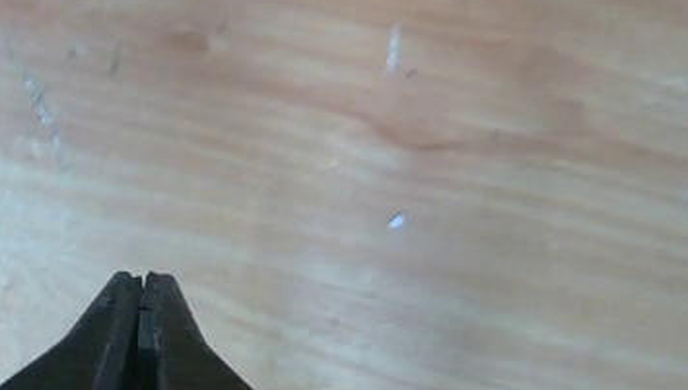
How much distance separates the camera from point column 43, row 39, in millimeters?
205 millimeters
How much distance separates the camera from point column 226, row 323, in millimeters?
212 millimeters
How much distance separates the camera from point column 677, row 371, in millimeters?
224 millimeters
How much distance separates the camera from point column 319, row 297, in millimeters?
214 millimeters
